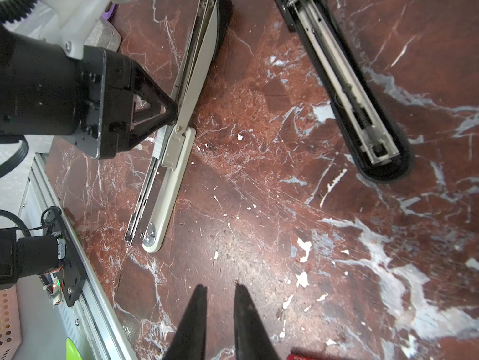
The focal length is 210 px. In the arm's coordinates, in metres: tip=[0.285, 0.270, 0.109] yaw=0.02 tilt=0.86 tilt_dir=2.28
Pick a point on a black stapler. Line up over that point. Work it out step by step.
Black stapler: at (347, 81)
Going straight down, the gripper lands at: (287, 254)
Offset right in the picture ~ 0.055 m
Offset up in the picture ~ 0.111 m
Picture right, in the arm's axes = (cos(yaw), sin(yaw)) = (cos(0.02), sin(0.02)) = (1.000, 0.020)
Picture up, in the arm's axes = (-sin(yaw), cos(yaw)) = (-0.020, 1.000)
Move = offset right * picture right + offset up * picture up = 0.055 * (1.000, 0.020) + 0.111 * (-0.020, 1.000) = (0.053, 0.112) m
Target = tip + move = (0.285, 0.270) + (0.053, 0.112) = (0.338, 0.382) m
Length of the move = sqrt(0.053**2 + 0.112**2) = 0.124 m
Lined up to begin with (within 0.02 m)? 0.124 >= 0.02, so no
